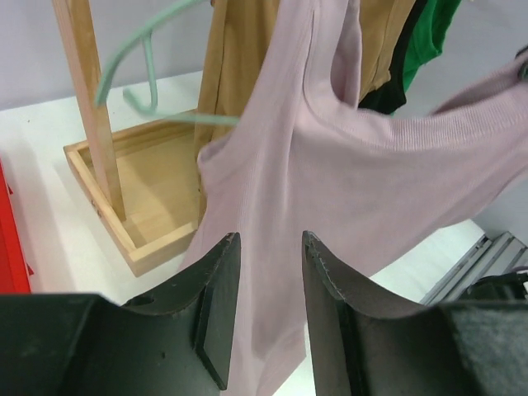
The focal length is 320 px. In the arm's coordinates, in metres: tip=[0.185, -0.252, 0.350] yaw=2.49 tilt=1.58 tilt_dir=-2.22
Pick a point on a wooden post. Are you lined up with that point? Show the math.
Wooden post: at (74, 14)
Where the gripper would land if it went straight down: (208, 383)
Error right in the picture ≈ -0.162 m
Error up in the picture ≈ 0.197 m
Picture right, in the arm's axes = (cos(yaw), sin(yaw)) = (cos(2.49), sin(2.49)) = (-0.795, 0.606)
Picture up, in the arm's axes = (-sin(yaw), cos(yaw)) = (-0.606, -0.795)
Move = error right × picture right + error up × picture up = -0.162 × (-0.795, 0.606) + 0.197 × (-0.606, -0.795) = (0.009, -0.255) m
New position = tip + move = (0.185, -0.252) + (0.009, -0.255) = (0.194, -0.507) m
Length of the move = √(0.009² + (-0.255)²) = 0.255 m
Lined up (within 0.02 m)? 0.255 ≥ 0.02, so no
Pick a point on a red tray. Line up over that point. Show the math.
Red tray: at (13, 270)
Where the gripper would land if it went straight down: (208, 383)
Error right in the picture ≈ -0.235 m
Error up in the picture ≈ 0.085 m
Picture right, in the arm's axes = (cos(yaw), sin(yaw)) = (cos(2.49), sin(2.49)) = (-0.795, 0.606)
Picture up, in the arm's axes = (-sin(yaw), cos(yaw)) = (-0.606, -0.795)
Move = error right × picture right + error up × picture up = -0.235 × (-0.795, 0.606) + 0.085 × (-0.606, -0.795) = (0.135, -0.210) m
New position = tip + move = (0.185, -0.252) + (0.135, -0.210) = (0.320, -0.462) m
Length of the move = √(0.135² + (-0.210)²) = 0.250 m
Already lined up (within 0.02 m)? 0.250 ≥ 0.02, so no
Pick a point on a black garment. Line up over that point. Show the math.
Black garment: at (388, 98)
Where the gripper would land if it went straight down: (208, 383)
Error right in the picture ≈ 0.209 m
Error up in the picture ≈ 0.354 m
Picture right, in the arm's axes = (cos(yaw), sin(yaw)) = (cos(2.49), sin(2.49)) = (-0.795, 0.606)
Picture up, in the arm's axes = (-sin(yaw), cos(yaw)) = (-0.606, -0.795)
Move = error right × picture right + error up × picture up = 0.209 × (-0.795, 0.606) + 0.354 × (-0.606, -0.795) = (-0.381, -0.155) m
New position = tip + move = (0.185, -0.252) + (-0.381, -0.155) = (-0.196, -0.407) m
Length of the move = √((-0.381)² + (-0.155)²) = 0.411 m
Already lined up (within 0.02 m)? 0.411 ≥ 0.02, so no
